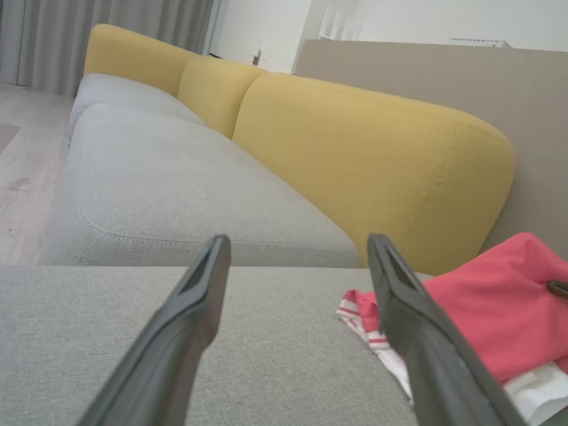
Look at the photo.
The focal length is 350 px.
Q: Find the depth of the garment at <501, 309>. Answer in a sentence.
A: The garment at <501, 309> sits about 31.4 centimetres away.
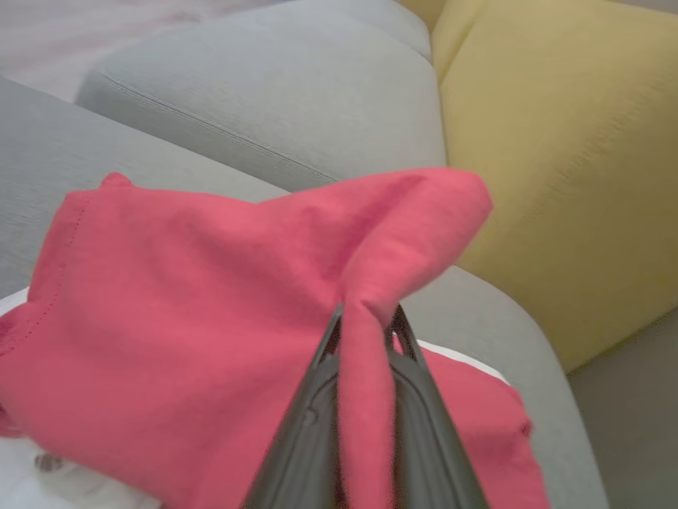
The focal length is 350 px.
Q: Find the depth of the point at <42, 124>. Answer in a sentence.
A: The point at <42, 124> sits about 29.9 centimetres away.
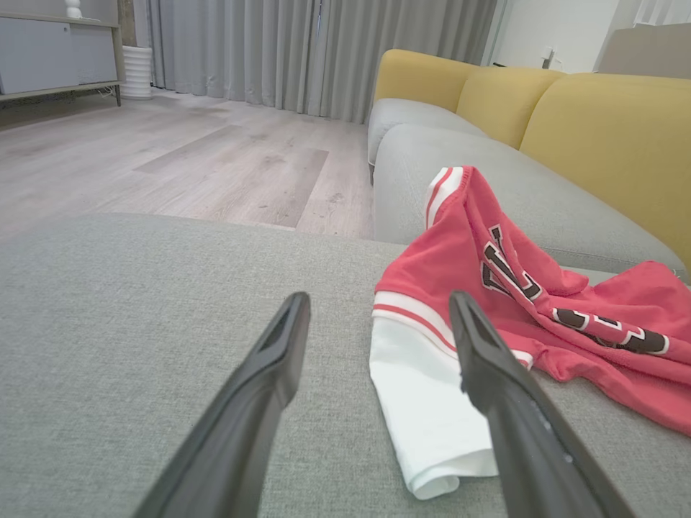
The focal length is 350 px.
Q: Find the depth of the point at <180, 229>. Answer in a sentence.
A: The point at <180, 229> sits about 37.1 centimetres away.
